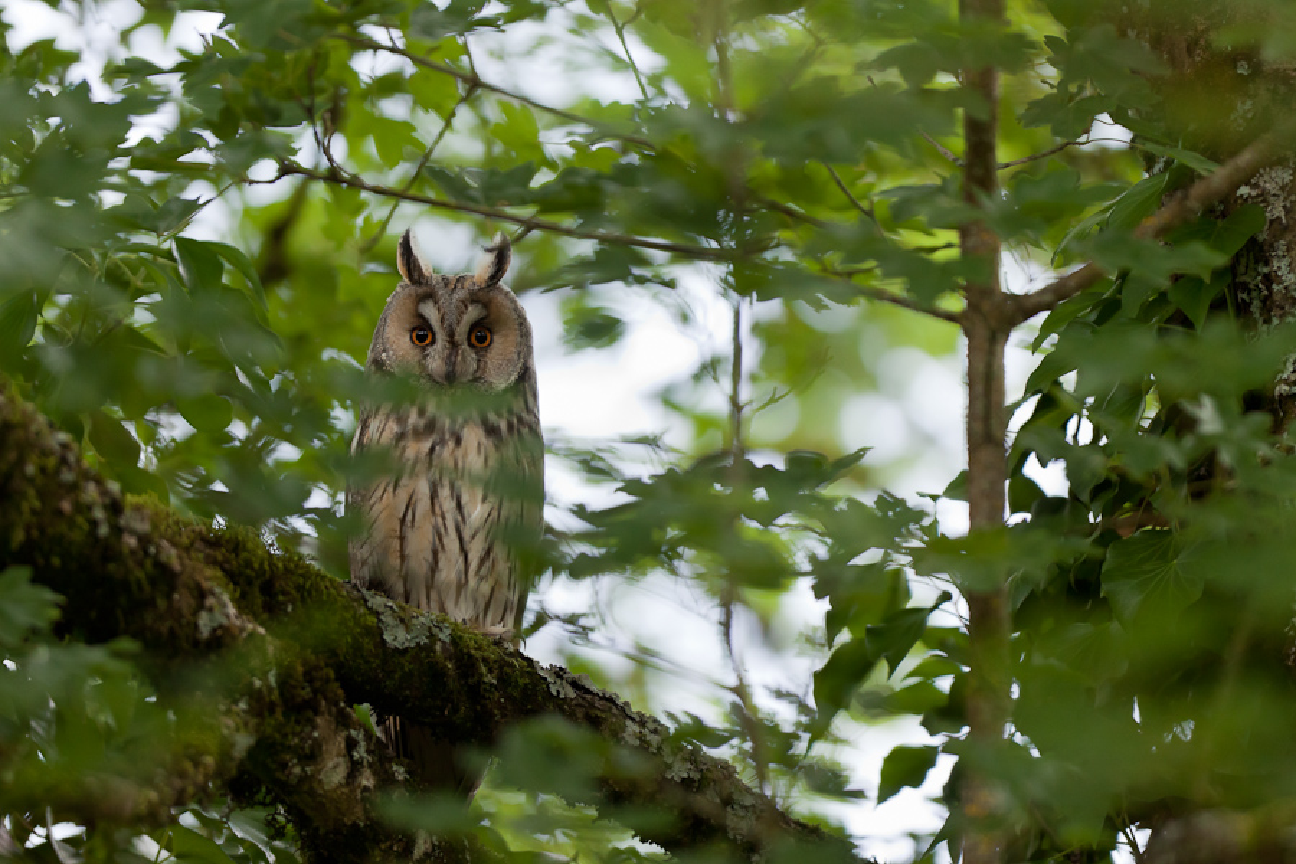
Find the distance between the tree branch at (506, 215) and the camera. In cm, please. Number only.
113.6

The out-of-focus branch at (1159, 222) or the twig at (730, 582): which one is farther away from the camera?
out-of-focus branch

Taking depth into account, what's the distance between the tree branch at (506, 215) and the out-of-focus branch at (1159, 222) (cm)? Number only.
42.8

